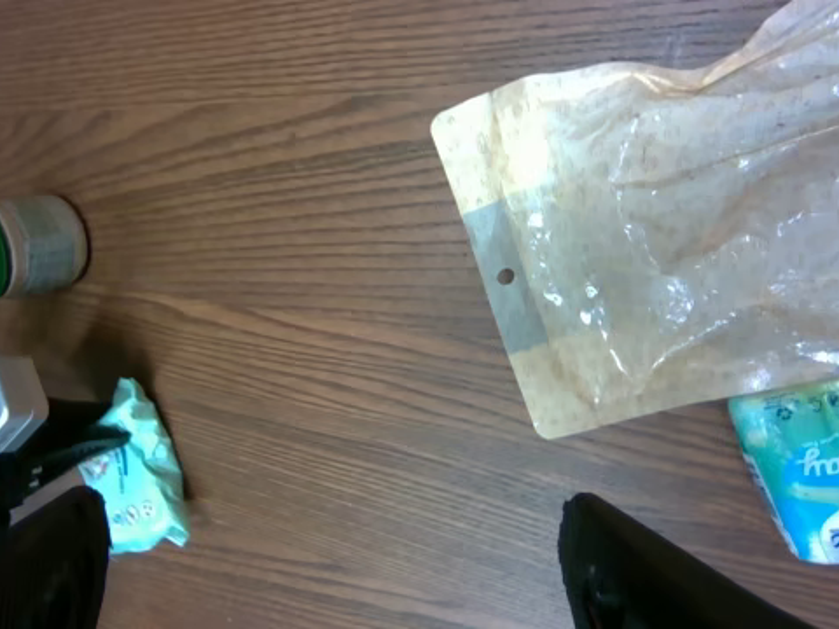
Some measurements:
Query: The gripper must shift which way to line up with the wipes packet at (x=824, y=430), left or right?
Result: Relative to my fingers, the wipes packet at (x=824, y=430) is on my right.
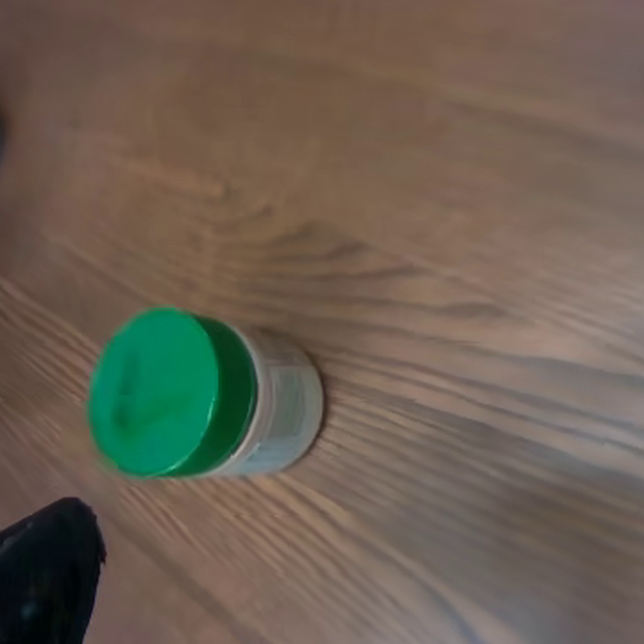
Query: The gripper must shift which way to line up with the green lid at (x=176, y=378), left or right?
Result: Relative to my fingers, the green lid at (x=176, y=378) is on my left.
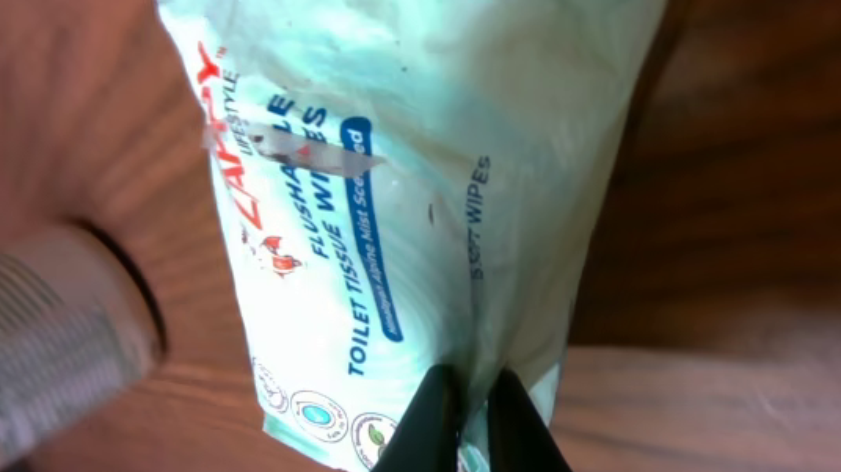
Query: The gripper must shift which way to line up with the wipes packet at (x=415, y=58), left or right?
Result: Relative to my fingers, the wipes packet at (x=415, y=58) is on my left.
